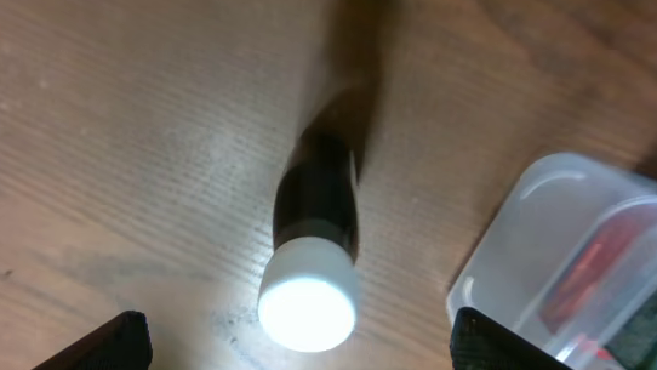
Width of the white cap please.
roughly 2.8 cm
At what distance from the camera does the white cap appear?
The depth is 11.0 cm.
